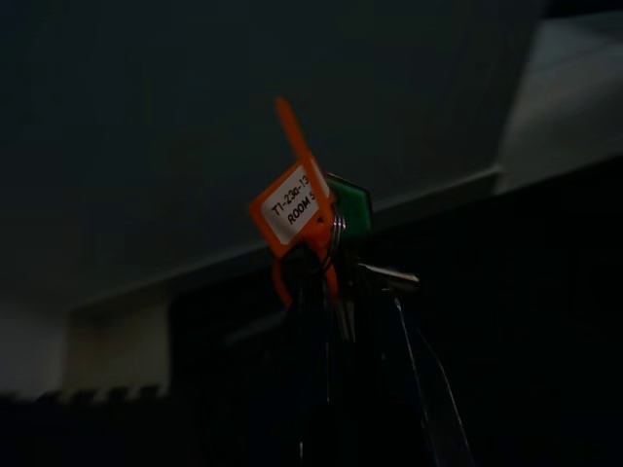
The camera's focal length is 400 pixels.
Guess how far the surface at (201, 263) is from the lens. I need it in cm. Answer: 87.9
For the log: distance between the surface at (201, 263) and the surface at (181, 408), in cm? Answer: 31.3
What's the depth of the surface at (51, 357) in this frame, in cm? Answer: 84.0
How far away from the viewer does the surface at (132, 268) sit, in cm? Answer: 86.2
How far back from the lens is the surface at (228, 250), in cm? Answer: 86.4
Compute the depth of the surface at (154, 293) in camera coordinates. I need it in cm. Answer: 93.4
